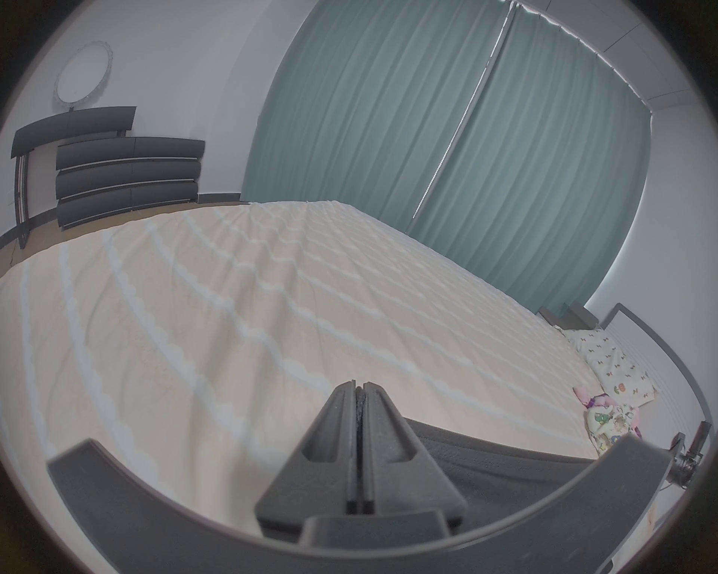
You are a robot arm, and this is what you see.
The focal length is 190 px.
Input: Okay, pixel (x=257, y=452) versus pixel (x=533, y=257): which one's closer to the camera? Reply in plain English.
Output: Weighing pixel (x=257, y=452) against pixel (x=533, y=257) for camera distance, the nearer is pixel (x=257, y=452).
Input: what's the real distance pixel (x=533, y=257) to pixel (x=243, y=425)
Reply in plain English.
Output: The actual distance between pixel (x=533, y=257) and pixel (x=243, y=425) is close to 172.8 cm.
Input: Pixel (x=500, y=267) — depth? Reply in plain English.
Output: The distance from the camera to pixel (x=500, y=267) is 123.2 cm.
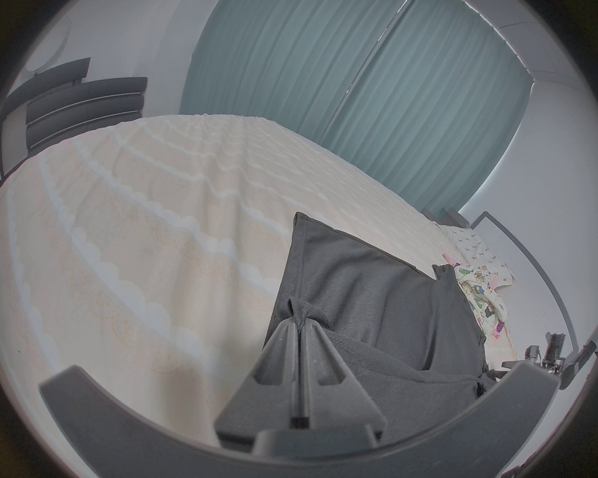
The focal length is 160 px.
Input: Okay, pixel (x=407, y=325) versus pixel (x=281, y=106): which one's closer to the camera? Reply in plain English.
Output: Weighing pixel (x=407, y=325) against pixel (x=281, y=106) for camera distance, the nearer is pixel (x=407, y=325).
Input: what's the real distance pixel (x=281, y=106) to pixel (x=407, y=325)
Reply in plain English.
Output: The actual distance between pixel (x=281, y=106) and pixel (x=407, y=325) is close to 170.8 cm.
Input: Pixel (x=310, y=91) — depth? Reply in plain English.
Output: The distance from the camera to pixel (x=310, y=91) is 108.1 cm.
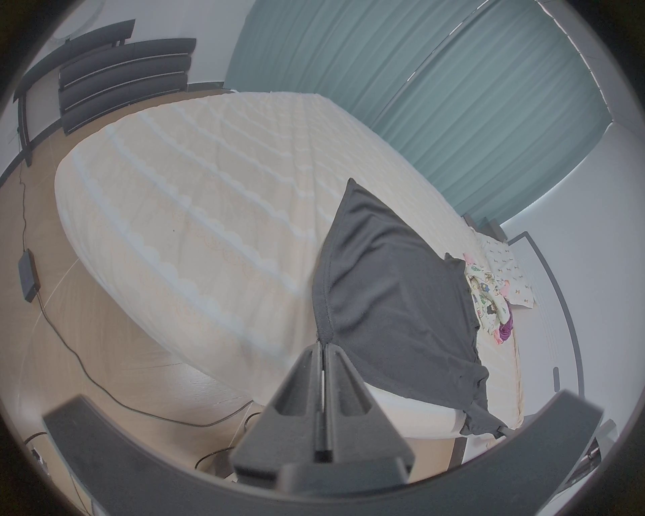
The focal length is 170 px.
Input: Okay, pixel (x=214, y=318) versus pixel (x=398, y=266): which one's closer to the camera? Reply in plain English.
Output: Weighing pixel (x=214, y=318) against pixel (x=398, y=266) for camera distance, the nearer is pixel (x=214, y=318).
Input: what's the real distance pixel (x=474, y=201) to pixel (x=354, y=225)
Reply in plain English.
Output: The actual distance between pixel (x=474, y=201) and pixel (x=354, y=225) is close to 187.8 cm.
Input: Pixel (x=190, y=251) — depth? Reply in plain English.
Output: The distance from the camera to pixel (x=190, y=251) is 16.4 cm.
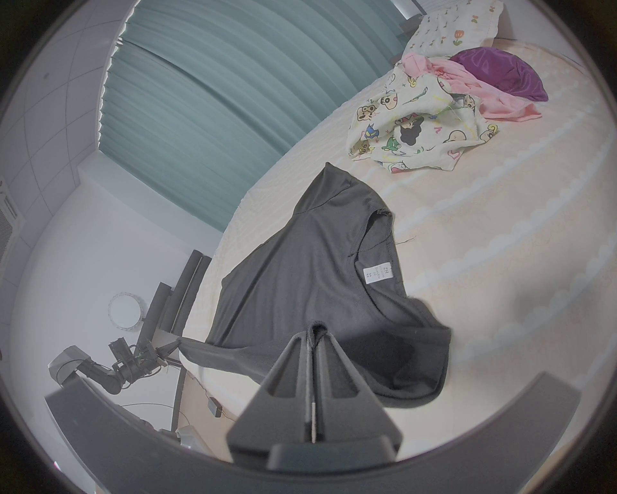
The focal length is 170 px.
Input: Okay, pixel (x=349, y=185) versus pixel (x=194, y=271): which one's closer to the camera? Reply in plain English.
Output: Weighing pixel (x=349, y=185) against pixel (x=194, y=271) for camera distance, the nearer is pixel (x=349, y=185).
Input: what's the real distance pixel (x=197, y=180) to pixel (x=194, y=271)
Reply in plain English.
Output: The actual distance between pixel (x=197, y=180) and pixel (x=194, y=271) is close to 122.3 cm.
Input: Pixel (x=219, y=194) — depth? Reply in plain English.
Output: The distance from the camera to pixel (x=219, y=194) is 199.8 cm.
